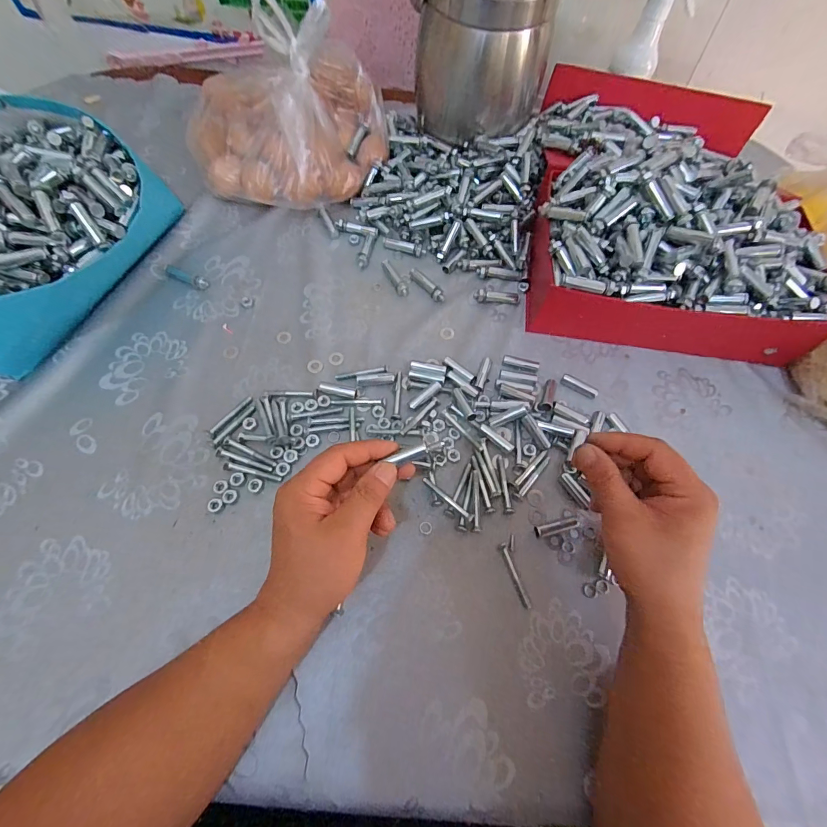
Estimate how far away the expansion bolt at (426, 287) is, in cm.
47.6
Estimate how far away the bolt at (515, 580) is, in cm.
35.4
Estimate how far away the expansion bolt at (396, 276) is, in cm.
47.6
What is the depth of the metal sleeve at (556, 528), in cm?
37.1
